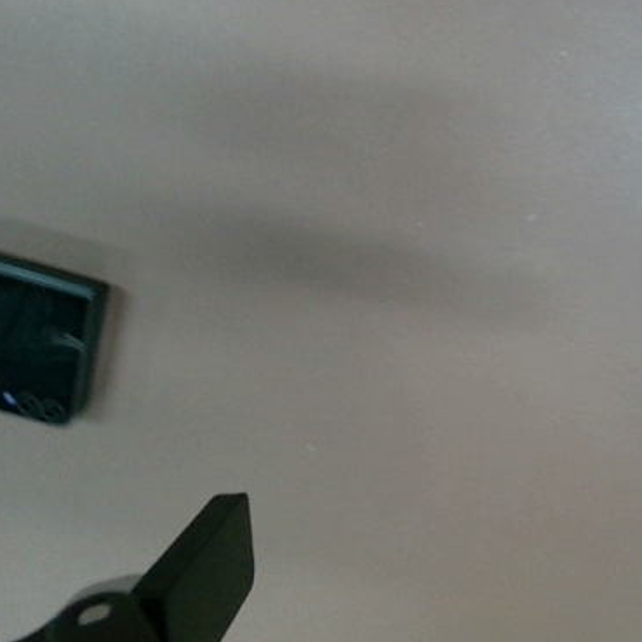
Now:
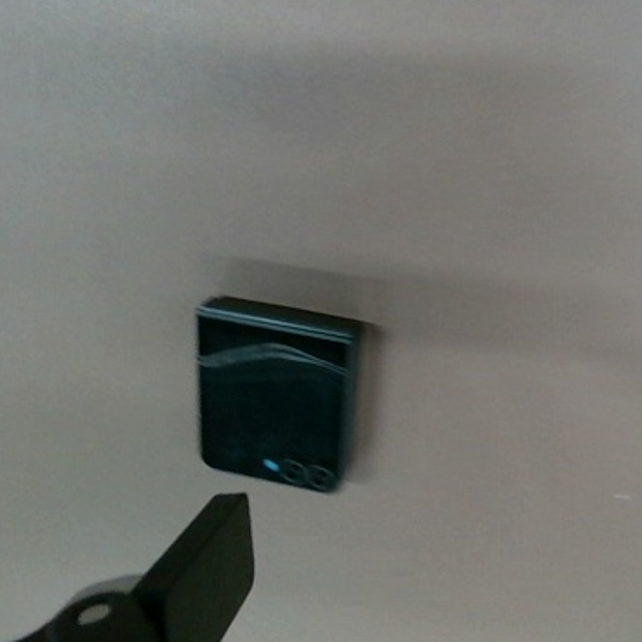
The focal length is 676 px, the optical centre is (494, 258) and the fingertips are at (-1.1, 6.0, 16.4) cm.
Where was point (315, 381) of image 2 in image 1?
[60, 328]
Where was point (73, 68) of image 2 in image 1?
out of view
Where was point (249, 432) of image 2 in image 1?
out of view
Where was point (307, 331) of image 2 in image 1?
[55, 285]
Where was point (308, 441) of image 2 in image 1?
[47, 379]
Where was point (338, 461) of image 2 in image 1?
[71, 399]
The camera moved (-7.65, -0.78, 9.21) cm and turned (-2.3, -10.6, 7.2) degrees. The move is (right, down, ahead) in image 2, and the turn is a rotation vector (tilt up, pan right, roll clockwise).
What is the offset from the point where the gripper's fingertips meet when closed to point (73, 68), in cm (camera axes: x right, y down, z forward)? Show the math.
In image 1: out of view, so can't triangulate
Depth by eye ≈ 28.4 cm
Right of the camera ≈ -17.9 cm
Down from the camera ≈ -8.1 cm
Offset = (right, down, depth) - fingertips = (-17.9, -8.1, 28.4) - (-1.1, 6.0, 16.4) = (-16.8, -14.1, 12.0) cm
Would the fingertips close on that exact spot? no
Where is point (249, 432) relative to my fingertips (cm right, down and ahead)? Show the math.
In image 1: out of view, so can't triangulate
Depth by eye ≈ 30.5 cm
Right of the camera = (x - centre x) · depth / focal length = (249 - 494) · 30.5 / 676 = -11.1 cm
Down from the camera = (y - centre y) · depth / focal length = (432 - 258) · 30.5 / 676 = 7.9 cm
Offset = (right, down, depth) - fingertips = (-11.1, 7.9, 30.5) - (-1.1, 6.0, 16.4) = (-10.0, 1.9, 14.1) cm
Would the fingertips close on that exact spot? no
